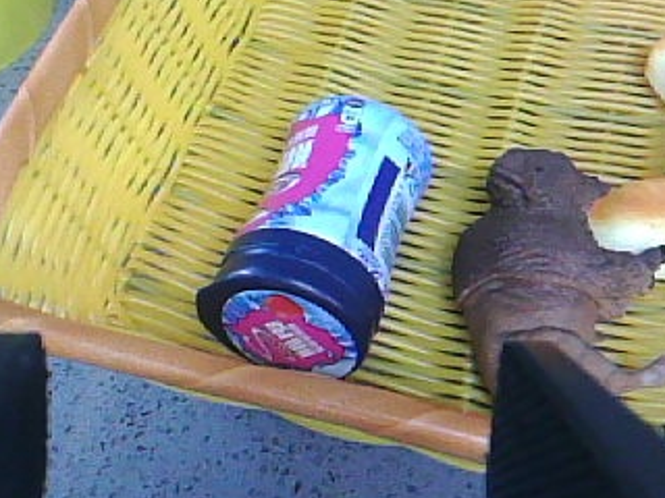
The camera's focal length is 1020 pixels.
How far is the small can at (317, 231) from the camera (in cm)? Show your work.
True span ≈ 4.0 cm
Edge pixels: (262, 204), (389, 267)
Span in pixels = √((389 - 262)² + (267 - 204)²) = 142 px
Distance = focal length · true span / span in pixels = 1020 · 4.0 / 142 = 28.7 cm
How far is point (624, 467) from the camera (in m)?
0.086
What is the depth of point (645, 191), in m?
0.320
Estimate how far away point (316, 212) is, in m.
0.284
